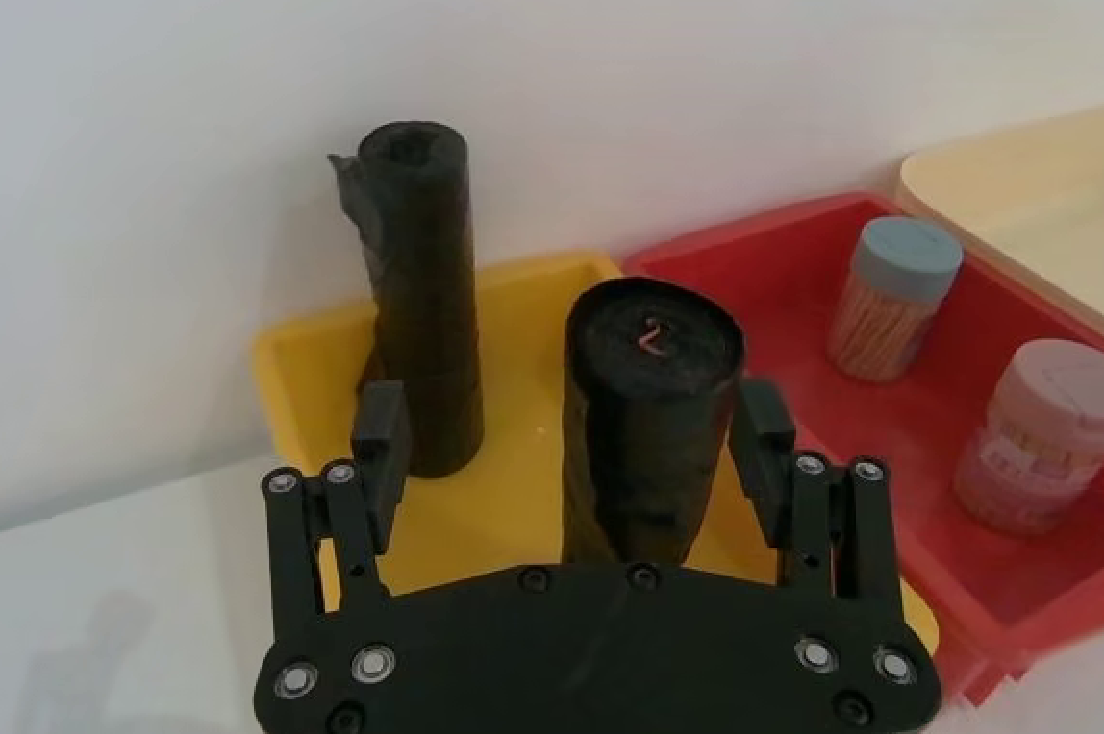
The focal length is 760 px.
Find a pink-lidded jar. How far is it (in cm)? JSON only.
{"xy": [1068, 400], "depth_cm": 30.6}
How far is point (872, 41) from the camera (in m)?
0.410
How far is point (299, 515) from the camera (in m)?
0.144
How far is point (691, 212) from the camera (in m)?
0.420
